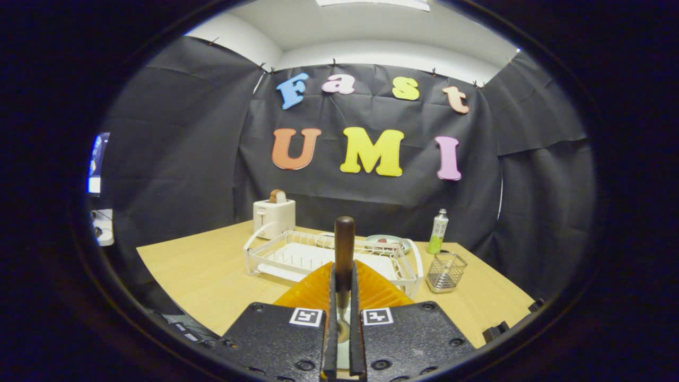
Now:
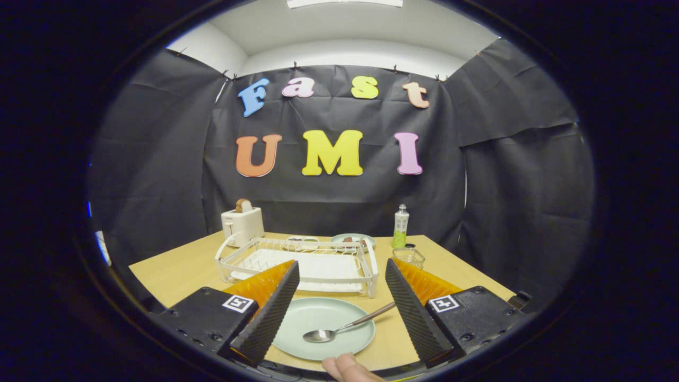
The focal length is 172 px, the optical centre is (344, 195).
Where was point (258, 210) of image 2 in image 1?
[292, 202]
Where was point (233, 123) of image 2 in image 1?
[271, 115]
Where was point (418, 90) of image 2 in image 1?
[458, 95]
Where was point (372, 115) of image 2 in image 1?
[413, 117]
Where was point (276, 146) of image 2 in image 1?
[315, 140]
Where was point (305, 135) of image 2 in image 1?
[346, 131]
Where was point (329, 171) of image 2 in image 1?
[368, 169]
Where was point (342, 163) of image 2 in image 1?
[382, 162]
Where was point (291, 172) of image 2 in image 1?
[329, 168]
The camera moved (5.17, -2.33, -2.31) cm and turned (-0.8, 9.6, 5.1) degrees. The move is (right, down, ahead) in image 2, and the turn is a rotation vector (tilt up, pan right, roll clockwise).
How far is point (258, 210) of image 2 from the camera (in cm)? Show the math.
In image 1: (292, 202)
Lens distortion: too large to triangulate
Estimated depth ≈ 73.2 cm
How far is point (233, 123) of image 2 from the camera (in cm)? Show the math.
In image 1: (271, 115)
Lens distortion: too large to triangulate
Estimated depth ≈ 89.8 cm
